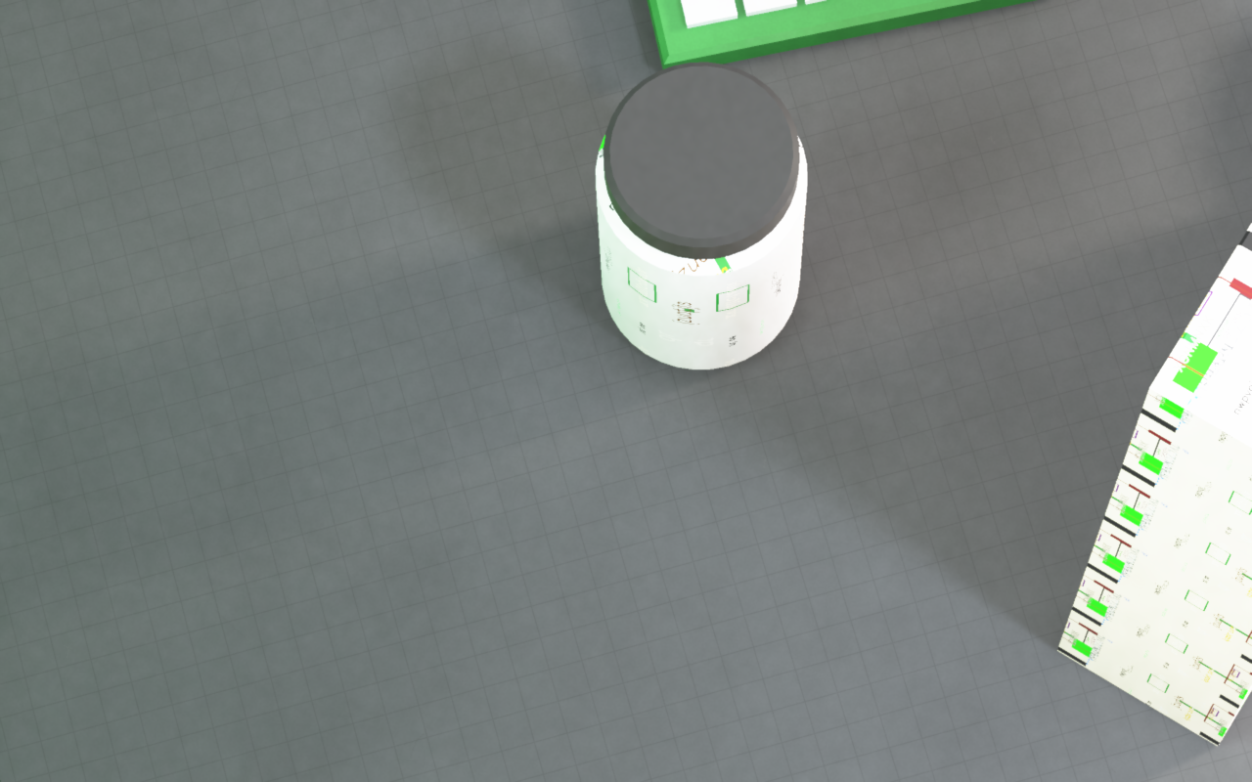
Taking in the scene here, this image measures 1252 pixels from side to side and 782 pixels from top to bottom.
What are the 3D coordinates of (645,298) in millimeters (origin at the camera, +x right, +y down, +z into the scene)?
(6, -27, 1279)

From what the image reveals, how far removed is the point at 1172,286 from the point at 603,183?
20.1 centimetres

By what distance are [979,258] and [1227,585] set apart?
222 mm

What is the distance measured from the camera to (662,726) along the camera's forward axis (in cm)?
130.5

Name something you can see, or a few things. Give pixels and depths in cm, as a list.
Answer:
- jar (700,215): 122.7 cm

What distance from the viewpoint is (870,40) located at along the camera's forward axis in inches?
53.85

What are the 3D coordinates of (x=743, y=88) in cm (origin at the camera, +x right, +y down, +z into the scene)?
(3.4, -8.7, 123.8)

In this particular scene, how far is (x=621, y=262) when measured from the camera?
1.27 m

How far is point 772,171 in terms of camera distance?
1230 mm

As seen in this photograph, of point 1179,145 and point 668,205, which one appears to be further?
point 1179,145

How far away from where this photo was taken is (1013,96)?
1.36 m

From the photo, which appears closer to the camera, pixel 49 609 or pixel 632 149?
pixel 632 149

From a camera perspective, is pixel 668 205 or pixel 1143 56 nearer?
pixel 668 205

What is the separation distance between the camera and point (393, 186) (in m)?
1.36

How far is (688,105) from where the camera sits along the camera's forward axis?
1.24 meters

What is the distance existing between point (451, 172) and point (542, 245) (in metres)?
0.04

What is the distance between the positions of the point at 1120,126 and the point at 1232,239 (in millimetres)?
51

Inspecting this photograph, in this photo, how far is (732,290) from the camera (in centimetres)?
126.0
